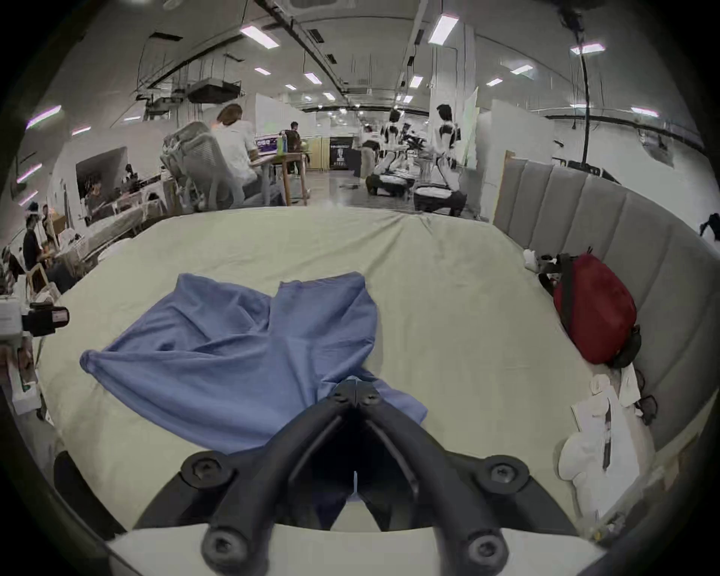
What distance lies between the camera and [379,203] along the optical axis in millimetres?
3098

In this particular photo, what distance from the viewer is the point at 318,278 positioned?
44.0cm

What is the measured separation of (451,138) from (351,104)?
550.8cm

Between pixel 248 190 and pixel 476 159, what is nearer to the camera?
pixel 248 190

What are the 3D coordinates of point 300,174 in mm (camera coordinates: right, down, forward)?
(-681, -1308, 2185)

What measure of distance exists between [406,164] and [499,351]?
381.2cm

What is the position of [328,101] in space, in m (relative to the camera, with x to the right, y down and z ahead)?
(-1.051, -6.253, 5.323)

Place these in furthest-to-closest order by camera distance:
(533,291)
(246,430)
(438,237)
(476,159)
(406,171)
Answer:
1. (406,171)
2. (476,159)
3. (438,237)
4. (533,291)
5. (246,430)

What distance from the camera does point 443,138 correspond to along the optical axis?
6.863ft

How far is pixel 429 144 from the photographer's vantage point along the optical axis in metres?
2.16

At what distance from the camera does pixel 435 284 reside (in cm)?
43.9

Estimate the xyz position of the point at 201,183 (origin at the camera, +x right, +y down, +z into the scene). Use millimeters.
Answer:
(-1022, -676, 1026)

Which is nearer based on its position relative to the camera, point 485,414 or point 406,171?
point 485,414

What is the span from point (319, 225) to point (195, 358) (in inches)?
23.64

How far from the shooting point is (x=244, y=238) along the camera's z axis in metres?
0.62

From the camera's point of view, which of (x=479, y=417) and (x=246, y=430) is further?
(x=479, y=417)

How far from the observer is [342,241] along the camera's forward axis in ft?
1.97

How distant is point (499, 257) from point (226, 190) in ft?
4.82

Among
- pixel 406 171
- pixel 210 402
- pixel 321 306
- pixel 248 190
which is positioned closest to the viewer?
pixel 210 402

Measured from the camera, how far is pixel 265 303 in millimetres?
342

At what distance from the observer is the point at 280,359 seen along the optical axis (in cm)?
25.5

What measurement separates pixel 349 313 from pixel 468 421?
0.23 meters

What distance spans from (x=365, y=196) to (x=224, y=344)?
363.3cm
